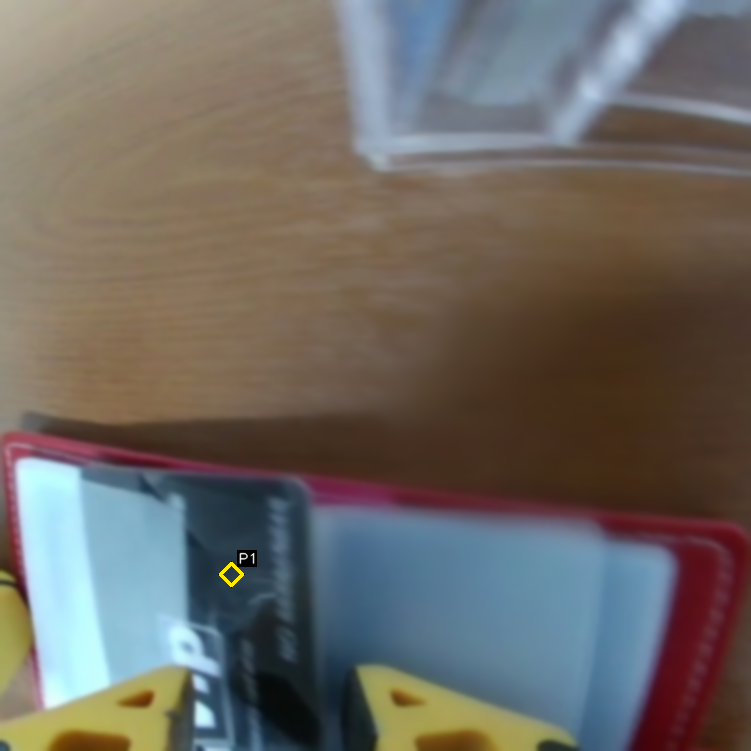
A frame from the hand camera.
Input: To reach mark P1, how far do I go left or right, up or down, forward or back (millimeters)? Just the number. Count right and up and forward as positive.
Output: (-12, 12, 12)
